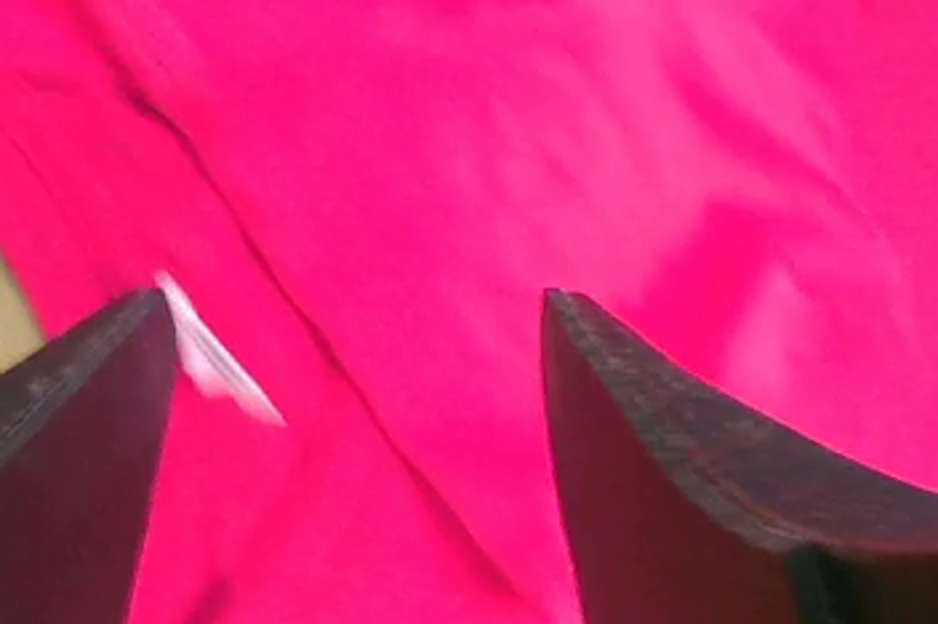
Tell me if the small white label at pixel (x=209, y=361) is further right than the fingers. no
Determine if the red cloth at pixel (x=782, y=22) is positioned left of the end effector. no
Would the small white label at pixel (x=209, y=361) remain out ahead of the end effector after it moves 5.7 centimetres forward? no
